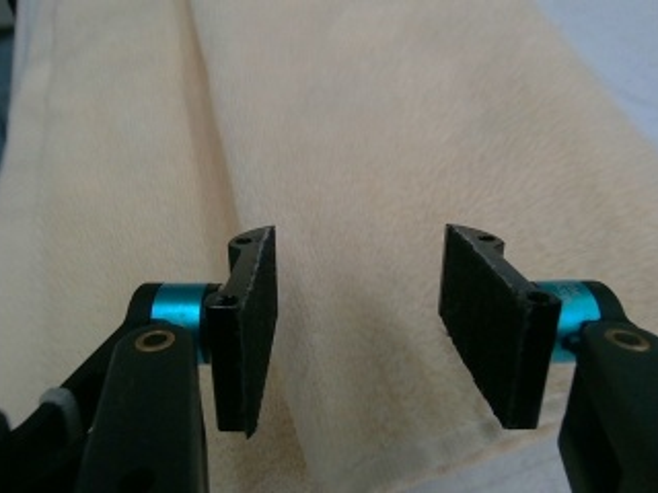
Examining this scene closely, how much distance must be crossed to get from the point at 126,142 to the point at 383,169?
10.9 cm

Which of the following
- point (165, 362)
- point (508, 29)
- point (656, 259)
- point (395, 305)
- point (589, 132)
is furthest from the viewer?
point (508, 29)

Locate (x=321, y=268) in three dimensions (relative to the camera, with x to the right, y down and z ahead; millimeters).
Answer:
(-2, 7, 145)

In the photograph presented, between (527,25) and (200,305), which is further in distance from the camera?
(527,25)

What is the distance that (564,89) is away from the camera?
20.0 centimetres

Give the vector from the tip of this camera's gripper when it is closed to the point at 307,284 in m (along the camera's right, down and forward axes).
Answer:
(-0.012, 0.005, 0.027)

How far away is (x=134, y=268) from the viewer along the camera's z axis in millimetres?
158

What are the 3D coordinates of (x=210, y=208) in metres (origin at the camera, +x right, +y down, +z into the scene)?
(-0.046, -0.015, 0.171)

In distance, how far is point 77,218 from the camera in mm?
166

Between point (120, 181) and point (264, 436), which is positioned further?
point (120, 181)

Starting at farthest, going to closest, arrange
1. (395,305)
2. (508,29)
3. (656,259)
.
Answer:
(508,29), (656,259), (395,305)

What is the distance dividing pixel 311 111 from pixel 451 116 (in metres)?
0.060

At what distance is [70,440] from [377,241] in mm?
114

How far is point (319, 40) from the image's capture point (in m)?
0.221

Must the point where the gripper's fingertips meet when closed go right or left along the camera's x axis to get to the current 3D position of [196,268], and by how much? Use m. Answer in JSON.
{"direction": "left", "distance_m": 0.053}

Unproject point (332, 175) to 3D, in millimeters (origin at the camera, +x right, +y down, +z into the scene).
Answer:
(1, -27, 173)

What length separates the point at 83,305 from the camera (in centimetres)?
14.4

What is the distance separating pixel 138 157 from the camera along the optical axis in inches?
7.18

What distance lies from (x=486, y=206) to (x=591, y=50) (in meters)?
0.137

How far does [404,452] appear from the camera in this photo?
0.099 m

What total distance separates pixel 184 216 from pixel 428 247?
91mm

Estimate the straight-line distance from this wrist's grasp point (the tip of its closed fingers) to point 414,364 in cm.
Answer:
3.0

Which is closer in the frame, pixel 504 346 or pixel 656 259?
pixel 504 346

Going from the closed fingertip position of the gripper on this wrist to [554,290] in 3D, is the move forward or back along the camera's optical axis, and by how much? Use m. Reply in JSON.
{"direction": "back", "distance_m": 0.034}

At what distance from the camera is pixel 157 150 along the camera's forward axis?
18.4 centimetres

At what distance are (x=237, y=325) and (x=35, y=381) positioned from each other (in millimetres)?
90

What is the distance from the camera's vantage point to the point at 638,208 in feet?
0.573
